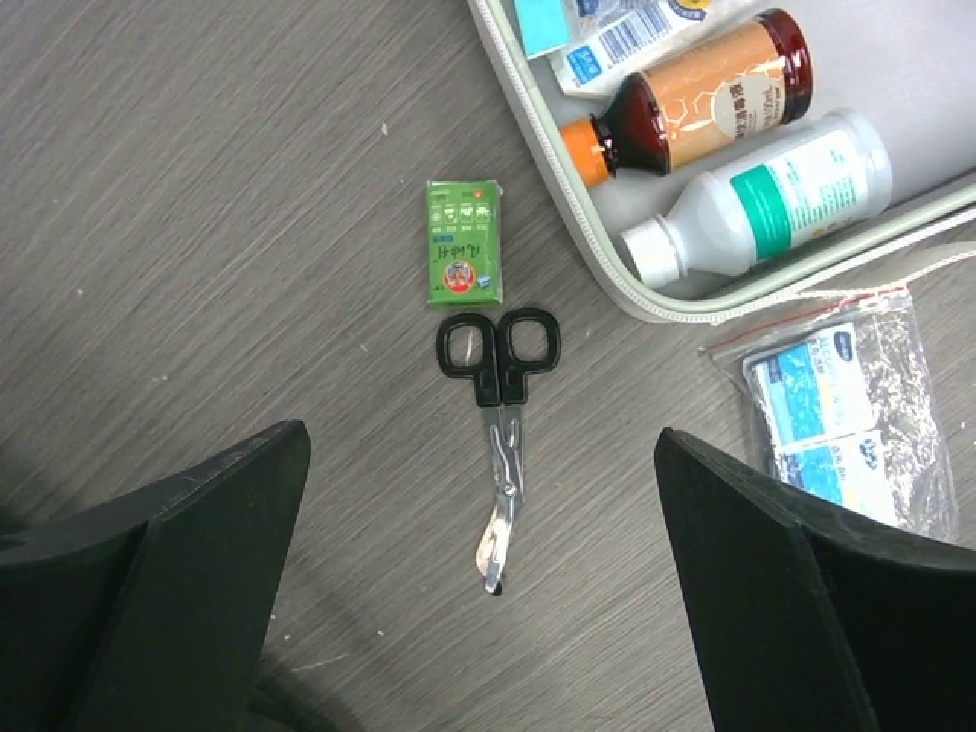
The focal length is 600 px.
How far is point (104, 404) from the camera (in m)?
0.34
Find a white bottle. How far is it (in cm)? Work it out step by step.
Position in the image: (821, 179)
Opposite edges: (738, 158), (780, 253)
Span in pixels = √((780 − 738)² + (253 − 158)²) = 104 px
Actual span ≈ 4.1 cm
Depth = focal length × actual span / span in pixels = 600 × 4.1 / 104 = 23.7 cm
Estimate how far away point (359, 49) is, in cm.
30.5
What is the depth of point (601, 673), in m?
0.30
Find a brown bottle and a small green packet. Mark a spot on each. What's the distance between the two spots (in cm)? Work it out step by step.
Brown bottle: at (740, 84), depth ≈ 22.9 cm
Small green packet: at (462, 209), depth ≈ 28.2 cm
Offset across the image ≈ 11.5 cm
Depth offset = 28.2 − 22.9 = 5.3 cm
Distance = √(offset across the image² + depth offset²) = √(11.5² + 5.3²) = 12.7 cm
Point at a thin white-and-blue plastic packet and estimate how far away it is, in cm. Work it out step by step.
Position in the image: (834, 380)
Opposite edges: (756, 451), (936, 408)
Span in pixels = √((936 − 756)² + (451 − 408)²) = 185 px
Actual span ≈ 8.0 cm
Depth = focal length × actual span / span in pixels = 600 × 8.0 / 185 = 25.9 cm
